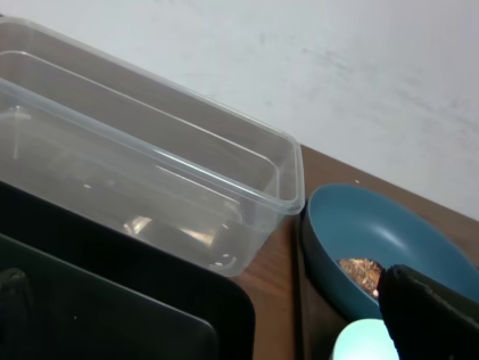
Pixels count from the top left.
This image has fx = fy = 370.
[request] Should the camera pan right to bring the brown food scrap seen at [364, 269] to the centre of the shot?
[reply] Yes.
[request] If the gripper moved left, as seen from its wrist camera, would that carry it toward the brown food scrap seen at [364, 269]?
[reply] No.
